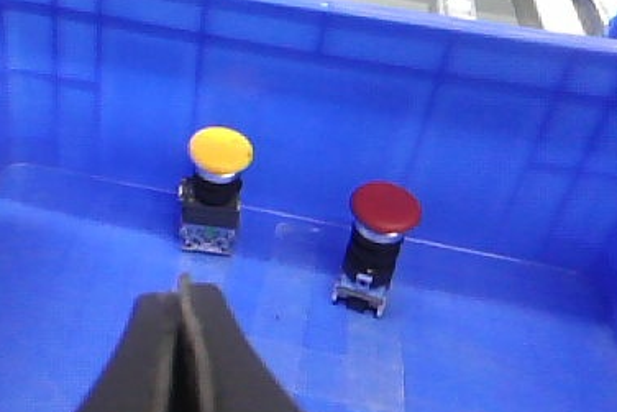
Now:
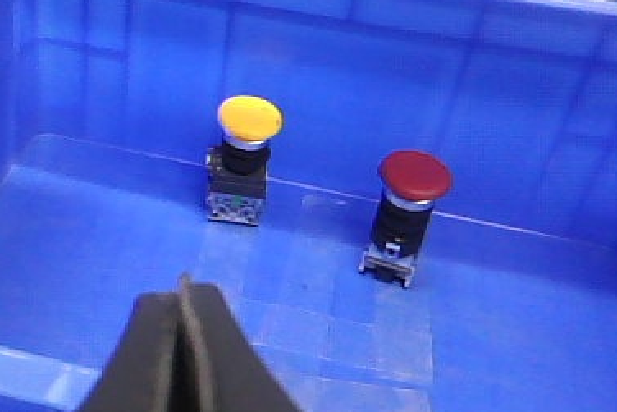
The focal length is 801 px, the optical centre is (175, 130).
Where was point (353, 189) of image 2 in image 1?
[327, 216]
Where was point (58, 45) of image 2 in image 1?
[28, 75]
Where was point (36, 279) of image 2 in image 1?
[9, 316]
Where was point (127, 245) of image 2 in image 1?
[100, 277]
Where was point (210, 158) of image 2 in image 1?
[183, 189]
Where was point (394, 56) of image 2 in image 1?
[364, 87]
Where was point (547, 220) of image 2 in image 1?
[518, 245]
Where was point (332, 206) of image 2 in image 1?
[305, 233]
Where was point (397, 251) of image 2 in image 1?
[369, 282]
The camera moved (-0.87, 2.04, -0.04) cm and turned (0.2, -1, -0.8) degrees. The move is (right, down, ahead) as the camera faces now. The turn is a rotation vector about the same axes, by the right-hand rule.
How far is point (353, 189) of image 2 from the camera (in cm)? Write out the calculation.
In image 1: (327, 216)
Lens distortion: small
Without the rotation = (327, 216) rotated by (-0.2, 1, 0.8) degrees = (340, 221)
Shift in y = 221 - 189 = 32 px
Pixels from centre = 221 - 130 = 91 px
Depth = (focal length × move down - pixels from centre × move ahead) / shift = (801 × 2.04 - 91 × (-0.04)) / 32 = (1634.04 - (-3.64)) / 32 = 1637.68 / 32 = 51.2 cm
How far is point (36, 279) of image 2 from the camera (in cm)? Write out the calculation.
In image 1: (9, 316)
Lens distortion: small
Without the rotation = (9, 316) rotated by (-0.2, 1, 0.8) degrees = (21, 316)
Shift in y = 316 - 279 = 37 px
Pixels from centre = 316 - 130 = 186 px
Depth = (focal length × move down - pixels from centre × move ahead) / shift = (801 × 2.04 - 186 × (-0.04)) / 37 = (1634.04 - (-7.44)) / 37 = 1641.48 / 37 = 44.4 cm
